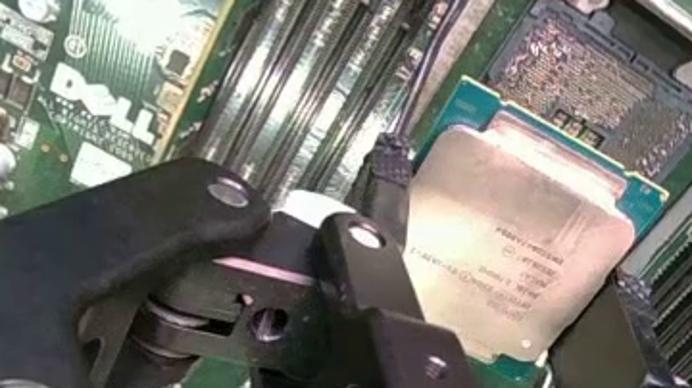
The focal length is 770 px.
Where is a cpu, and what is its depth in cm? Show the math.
Location: (523, 231)
Endpoints: (409, 181), (594, 287)
Size in pixels = sqrt((594 - 409)**2 + (287 - 181)**2) = 213 px
Real size ~ 4.2 cm
Distance from the camera = focal length * real size / size in pixels = 770 * 4.2 / 213 = 15.2 cm
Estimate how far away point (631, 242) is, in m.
0.145
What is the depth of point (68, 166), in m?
0.196
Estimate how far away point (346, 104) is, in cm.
18.1
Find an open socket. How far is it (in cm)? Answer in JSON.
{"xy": [604, 60], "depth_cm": 17.2}
